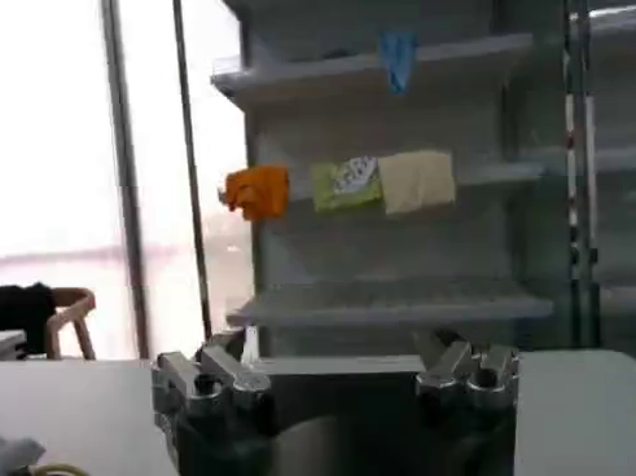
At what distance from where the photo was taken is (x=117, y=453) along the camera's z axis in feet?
1.416

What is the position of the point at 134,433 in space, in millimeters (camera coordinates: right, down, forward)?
(-204, 217, 469)

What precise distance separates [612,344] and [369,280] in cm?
79.5

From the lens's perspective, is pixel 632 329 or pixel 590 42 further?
pixel 632 329

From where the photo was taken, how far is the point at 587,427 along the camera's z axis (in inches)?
15.89

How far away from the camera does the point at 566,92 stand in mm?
970

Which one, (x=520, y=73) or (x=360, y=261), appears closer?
(x=520, y=73)

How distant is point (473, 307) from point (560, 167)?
0.409 m

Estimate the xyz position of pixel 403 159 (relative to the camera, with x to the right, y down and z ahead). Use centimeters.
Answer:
(23.1, -21.1, 116.5)

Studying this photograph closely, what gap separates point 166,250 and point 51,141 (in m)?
0.800

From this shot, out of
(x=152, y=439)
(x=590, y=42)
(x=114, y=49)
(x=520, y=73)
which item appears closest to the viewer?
(x=152, y=439)

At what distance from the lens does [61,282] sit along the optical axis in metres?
2.131

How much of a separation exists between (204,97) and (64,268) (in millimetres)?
1107

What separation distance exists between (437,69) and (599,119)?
61.6 cm

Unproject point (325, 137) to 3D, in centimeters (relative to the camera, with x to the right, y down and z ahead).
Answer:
(2.8, -36.6, 157.7)

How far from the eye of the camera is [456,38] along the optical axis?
1502mm

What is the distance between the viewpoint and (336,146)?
157.4 cm

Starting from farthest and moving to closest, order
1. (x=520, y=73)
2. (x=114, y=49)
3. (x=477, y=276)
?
(x=114, y=49)
(x=477, y=276)
(x=520, y=73)

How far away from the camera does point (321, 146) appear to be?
5.193 ft

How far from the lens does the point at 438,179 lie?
44.93 inches

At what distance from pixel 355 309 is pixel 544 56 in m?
0.816

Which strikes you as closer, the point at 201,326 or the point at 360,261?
the point at 360,261

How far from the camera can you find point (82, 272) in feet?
6.896
